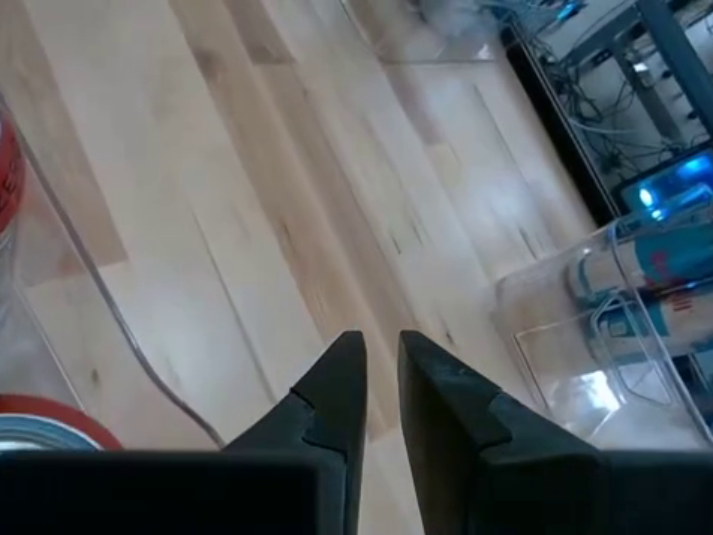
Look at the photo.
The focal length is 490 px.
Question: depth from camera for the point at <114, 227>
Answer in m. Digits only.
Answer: 0.24

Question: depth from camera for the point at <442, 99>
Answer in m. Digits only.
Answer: 0.46

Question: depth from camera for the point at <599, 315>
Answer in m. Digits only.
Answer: 0.45

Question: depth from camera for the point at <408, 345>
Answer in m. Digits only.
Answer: 0.10

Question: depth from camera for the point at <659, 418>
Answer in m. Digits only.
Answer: 0.49

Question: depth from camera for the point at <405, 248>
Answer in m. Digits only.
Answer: 0.36

